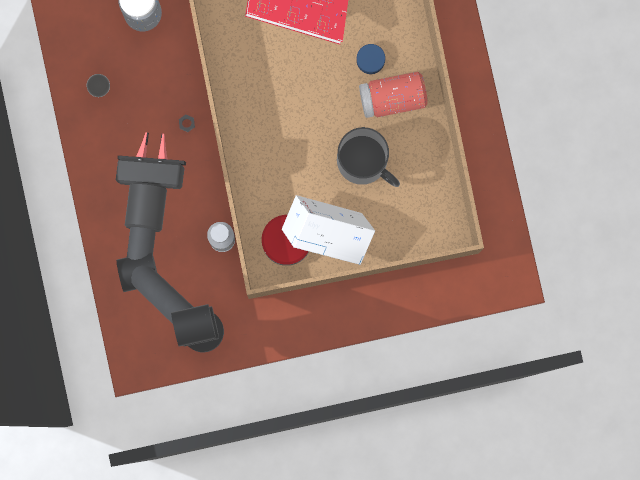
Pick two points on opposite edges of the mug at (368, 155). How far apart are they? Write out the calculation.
Actual size ≈ 9.7 cm
Opposite edges: (368, 128), (368, 183)
Size in the image = 183 - 128 = 55 px
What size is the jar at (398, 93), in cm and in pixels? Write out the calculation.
Actual size ≈ 11.0 cm
Opposite edges: (361, 101), (425, 88)
Size in the image = sqrt((425 - 361)^2 + (101 - 88)^2) = 65 px
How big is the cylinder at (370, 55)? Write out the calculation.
Actual size ≈ 5.0 cm
Opposite edges: (370, 44), (370, 73)
Size in the image = 73 - 44 = 29 px
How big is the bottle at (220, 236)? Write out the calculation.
Actual size ≈ 4.3 cm
Opposite edges: (209, 242), (232, 231)
Size in the image = sqrt((232 - 209)^2 + (242 - 231)^2) = 25 px
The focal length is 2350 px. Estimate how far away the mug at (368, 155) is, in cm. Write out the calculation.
Distance from the camera = focal length * actual size / size in the image = 2350 * 9.7 / 55 = 414.5 cm
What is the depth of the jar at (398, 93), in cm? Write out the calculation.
Distance from the camera = focal length * actual size / size in the image = 2350 * 11.0 / 65 = 397.7 cm
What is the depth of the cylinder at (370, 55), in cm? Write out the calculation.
Distance from the camera = focal length * actual size / size in the image = 2350 * 5.0 / 29 = 405.2 cm
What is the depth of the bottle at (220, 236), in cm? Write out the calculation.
Distance from the camera = focal length * actual size / size in the image = 2350 * 4.3 / 25 = 404.2 cm
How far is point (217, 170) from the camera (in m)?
4.019
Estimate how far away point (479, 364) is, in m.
4.876
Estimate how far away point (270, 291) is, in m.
3.915
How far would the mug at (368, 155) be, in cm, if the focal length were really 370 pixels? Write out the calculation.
Distance from the camera = focal length * actual size / size in the image = 370 * 9.7 / 55 = 65.3 cm
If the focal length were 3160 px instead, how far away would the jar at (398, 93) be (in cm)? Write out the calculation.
Distance from the camera = focal length * actual size / size in the image = 3160 * 11.0 / 65 = 534.8 cm
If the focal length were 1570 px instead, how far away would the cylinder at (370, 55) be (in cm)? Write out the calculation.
Distance from the camera = focal length * actual size / size in the image = 1570 * 5.0 / 29 = 270.7 cm
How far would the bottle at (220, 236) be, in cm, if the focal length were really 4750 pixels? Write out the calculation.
Distance from the camera = focal length * actual size / size in the image = 4750 * 4.3 / 25 = 817.0 cm
